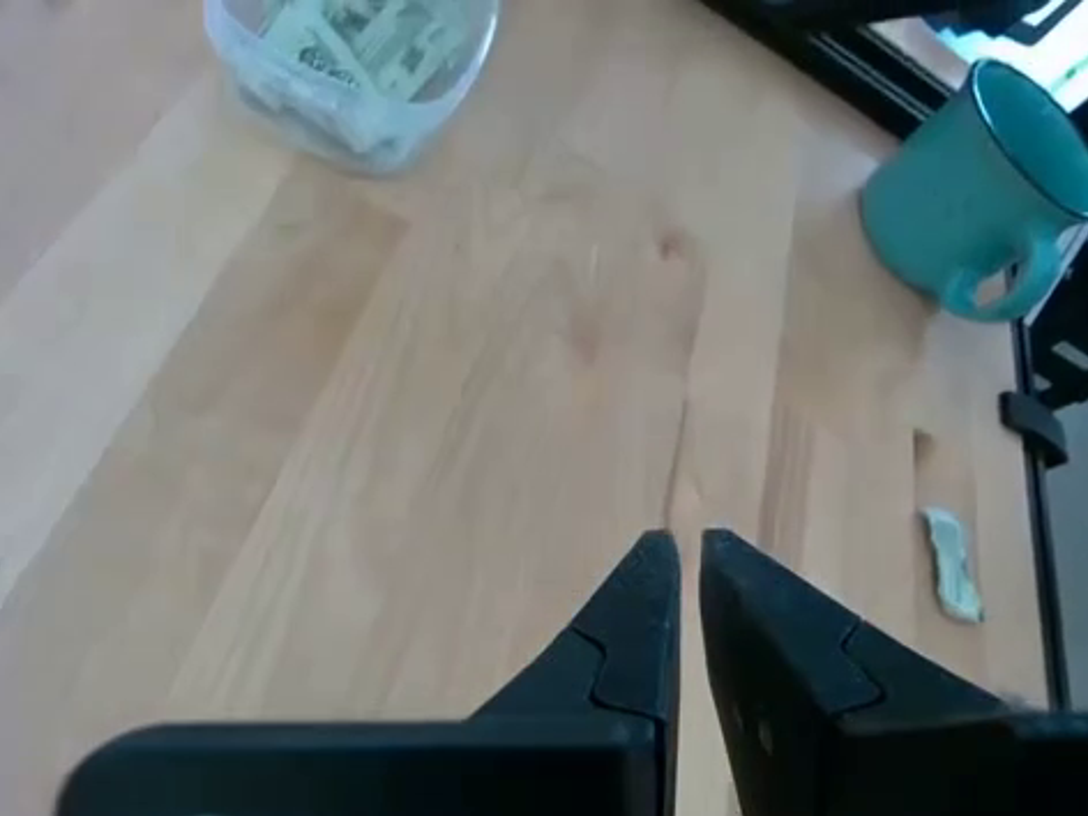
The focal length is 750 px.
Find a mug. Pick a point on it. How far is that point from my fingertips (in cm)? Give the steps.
Where the fingertips would meet: pixel (683, 553), depth ≈ 11.0 cm
Mug: pixel (990, 183), depth ≈ 39.5 cm
Forward = object depth - fingertip depth = 39.5 - 11.0 = 28.5 cm
Right of the fingertips ≈ 19.0 cm
Down from the fingertips ≈ -14.7 cm
Distance = √(forward² + right² + down²) = √(28.5² + 19.0² + (-14.7)²) = 37.3 cm
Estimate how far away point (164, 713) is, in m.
0.20
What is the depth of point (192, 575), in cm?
21.7
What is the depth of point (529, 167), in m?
0.35
